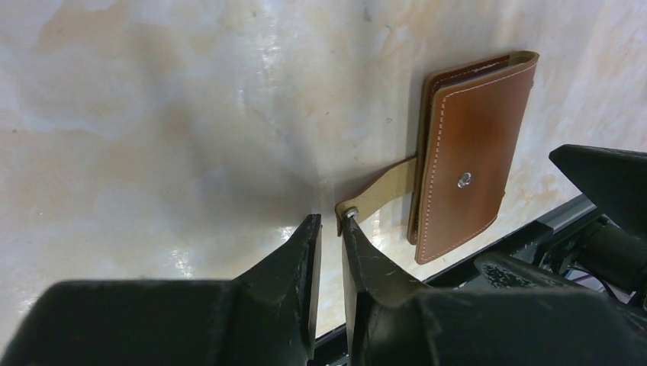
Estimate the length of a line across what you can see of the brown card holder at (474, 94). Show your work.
True span ≈ 10.8 cm
Opposite edges: (409, 221), (530, 52)
Span in the image = √((530 - 409)² + (221 - 52)²) = 208 px
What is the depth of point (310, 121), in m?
0.128
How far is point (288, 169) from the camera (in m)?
0.133
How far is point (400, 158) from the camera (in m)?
0.165
